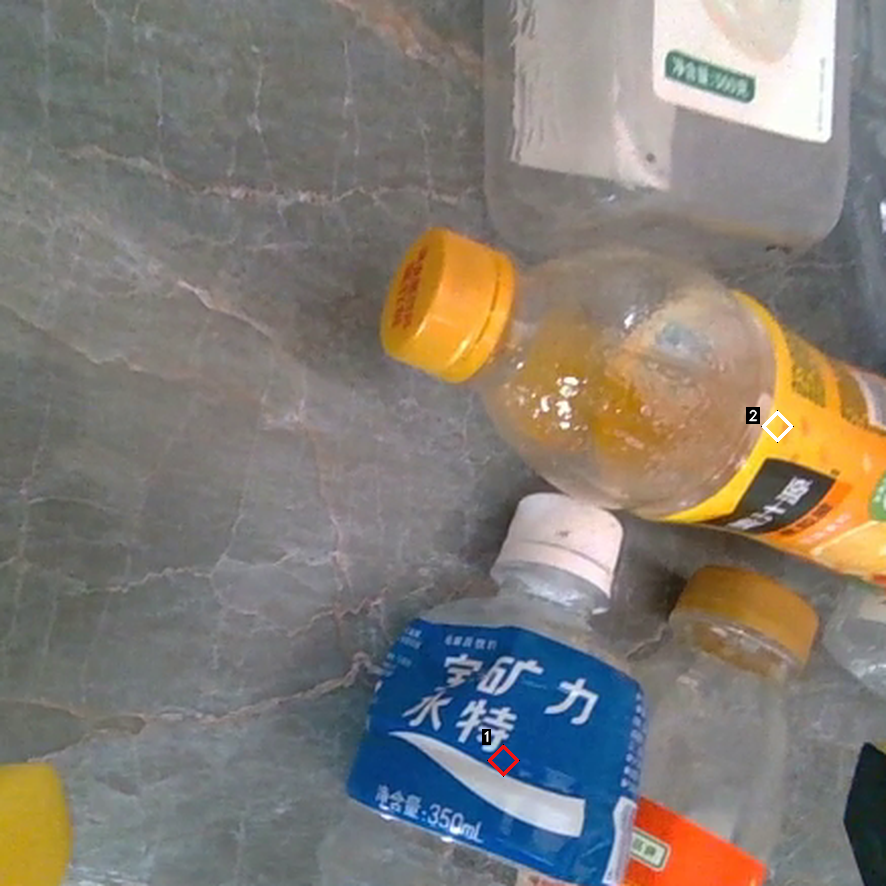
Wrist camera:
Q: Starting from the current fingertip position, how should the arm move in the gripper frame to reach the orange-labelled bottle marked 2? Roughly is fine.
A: 0.07 m to the right, then 0.00 m up, then 0.10 m forward
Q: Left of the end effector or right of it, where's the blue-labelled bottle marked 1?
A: right
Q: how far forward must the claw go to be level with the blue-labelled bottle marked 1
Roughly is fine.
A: 0.06 m
